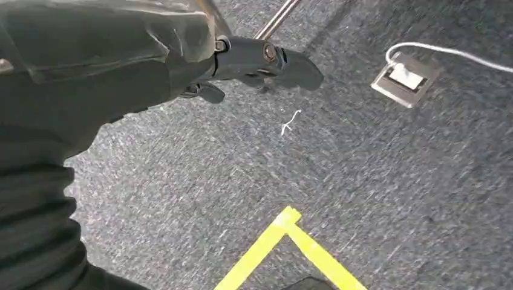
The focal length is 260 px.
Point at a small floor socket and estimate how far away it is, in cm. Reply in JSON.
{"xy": [403, 81], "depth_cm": 32.7}
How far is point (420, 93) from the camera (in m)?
0.32
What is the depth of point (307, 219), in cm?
34.2
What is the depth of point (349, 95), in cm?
34.5
